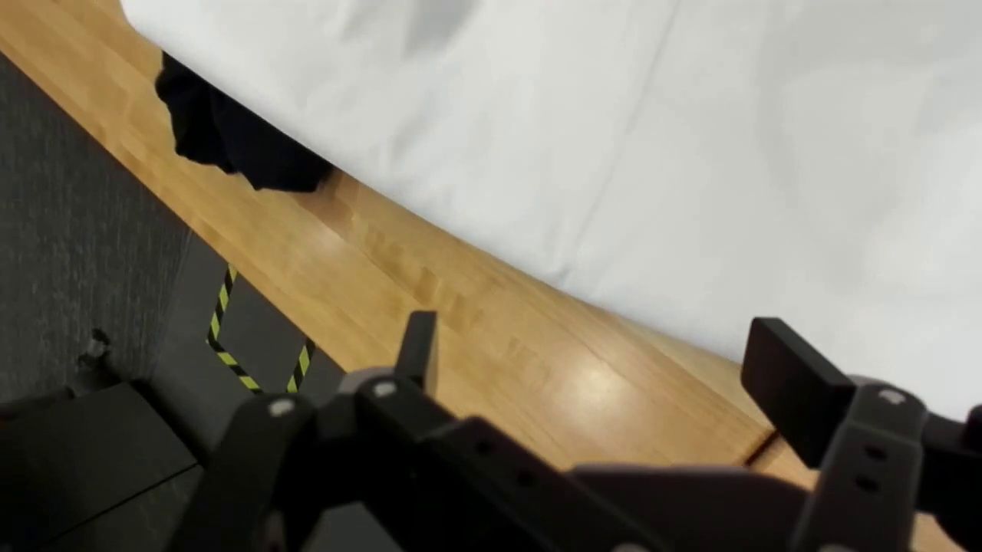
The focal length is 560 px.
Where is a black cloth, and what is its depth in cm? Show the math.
Location: (226, 139)
Edge pixels: (157, 94), (302, 191)
Size in the image = sqrt((302 - 157)^2 + (191 - 94)^2) = 174 px
Real size ≈ 13.0 cm
Distance = focal length * real size / size in the image = 560 * 13.0 / 174 = 41.8 cm
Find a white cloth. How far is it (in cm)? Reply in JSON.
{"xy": [703, 156], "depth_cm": 29.2}
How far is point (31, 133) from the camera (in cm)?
246.2
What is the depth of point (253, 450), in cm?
9.3
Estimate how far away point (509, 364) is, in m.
0.38
